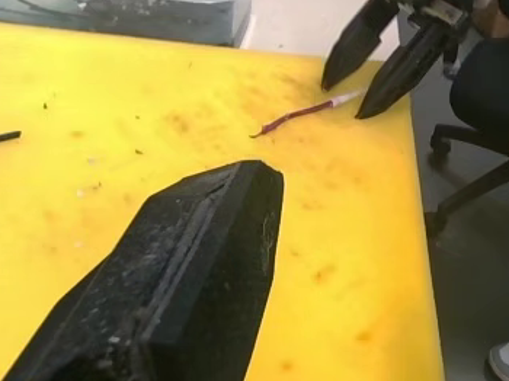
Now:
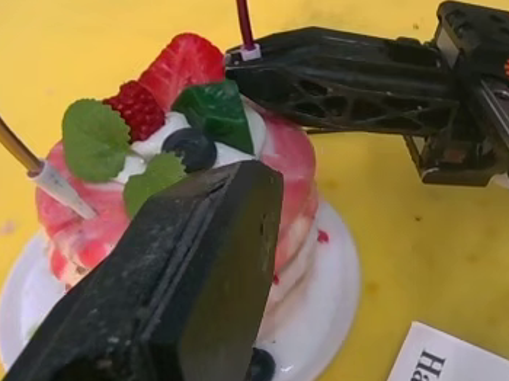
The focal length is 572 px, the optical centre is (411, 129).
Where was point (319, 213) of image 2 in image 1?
out of view
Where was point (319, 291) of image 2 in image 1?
out of view
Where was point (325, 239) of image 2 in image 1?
out of view
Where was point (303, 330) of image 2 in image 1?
out of view
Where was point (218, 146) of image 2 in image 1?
out of view
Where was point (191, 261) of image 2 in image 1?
on the gripper
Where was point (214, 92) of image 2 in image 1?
out of view
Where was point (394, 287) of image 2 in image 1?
out of view
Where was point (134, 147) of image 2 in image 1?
out of view
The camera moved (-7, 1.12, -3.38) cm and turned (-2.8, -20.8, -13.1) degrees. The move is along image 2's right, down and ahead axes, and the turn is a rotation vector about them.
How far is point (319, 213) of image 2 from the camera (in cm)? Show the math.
Match in image 1: out of view, so can't triangulate
Depth by eye ~ 23.4 cm
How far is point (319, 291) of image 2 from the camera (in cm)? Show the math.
Match in image 1: out of view, so can't triangulate
Depth by eye ~ 20.9 cm
